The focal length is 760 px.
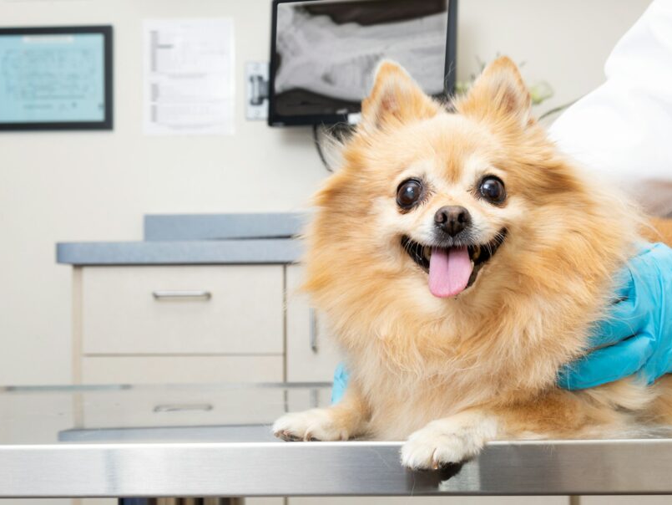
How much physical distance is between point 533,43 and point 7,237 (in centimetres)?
235

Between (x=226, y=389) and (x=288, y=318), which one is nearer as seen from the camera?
(x=226, y=389)

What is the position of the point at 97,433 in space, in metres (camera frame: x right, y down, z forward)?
(-0.29, 0.22, 0.94)

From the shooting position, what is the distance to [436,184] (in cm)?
109

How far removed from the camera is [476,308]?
1.07 m

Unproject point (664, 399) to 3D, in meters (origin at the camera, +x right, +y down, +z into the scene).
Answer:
(0.48, 0.21, 1.10)

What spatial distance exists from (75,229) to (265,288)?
114 centimetres

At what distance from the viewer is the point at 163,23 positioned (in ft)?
10.6

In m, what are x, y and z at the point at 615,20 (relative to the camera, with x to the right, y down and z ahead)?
(1.15, -0.95, 3.11)

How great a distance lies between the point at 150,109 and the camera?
10.6 feet

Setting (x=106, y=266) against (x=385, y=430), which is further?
(x=106, y=266)

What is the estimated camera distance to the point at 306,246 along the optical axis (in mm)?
1212

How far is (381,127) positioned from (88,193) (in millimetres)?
2306

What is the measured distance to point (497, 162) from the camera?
3.59 feet

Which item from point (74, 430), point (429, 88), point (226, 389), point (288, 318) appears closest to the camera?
point (74, 430)

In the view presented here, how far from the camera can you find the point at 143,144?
3.23 meters

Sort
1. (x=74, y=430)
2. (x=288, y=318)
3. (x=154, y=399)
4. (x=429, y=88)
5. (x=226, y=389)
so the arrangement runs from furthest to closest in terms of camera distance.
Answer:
(x=429, y=88), (x=288, y=318), (x=226, y=389), (x=154, y=399), (x=74, y=430)

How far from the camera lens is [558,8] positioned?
3149mm

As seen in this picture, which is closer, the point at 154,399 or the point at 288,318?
the point at 154,399

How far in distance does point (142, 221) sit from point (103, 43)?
77cm

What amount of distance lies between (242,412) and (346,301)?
0.83 ft

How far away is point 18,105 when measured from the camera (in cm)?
327
